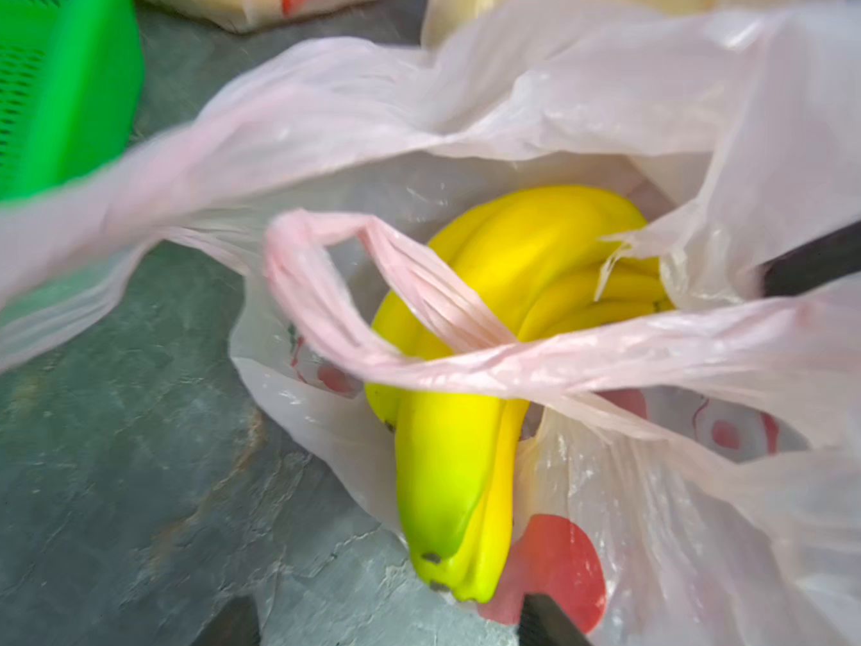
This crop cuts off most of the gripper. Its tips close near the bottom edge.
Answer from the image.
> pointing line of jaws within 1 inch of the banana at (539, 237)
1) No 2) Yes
1
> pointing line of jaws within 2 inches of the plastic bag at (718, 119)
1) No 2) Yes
1
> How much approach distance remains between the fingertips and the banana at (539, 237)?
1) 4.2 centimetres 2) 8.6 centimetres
2
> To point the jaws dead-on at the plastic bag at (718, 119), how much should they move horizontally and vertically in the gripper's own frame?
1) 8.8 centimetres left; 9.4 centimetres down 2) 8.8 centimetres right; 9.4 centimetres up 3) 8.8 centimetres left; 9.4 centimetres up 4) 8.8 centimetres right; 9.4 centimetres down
2
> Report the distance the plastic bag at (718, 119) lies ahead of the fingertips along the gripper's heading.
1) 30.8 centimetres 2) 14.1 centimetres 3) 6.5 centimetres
3
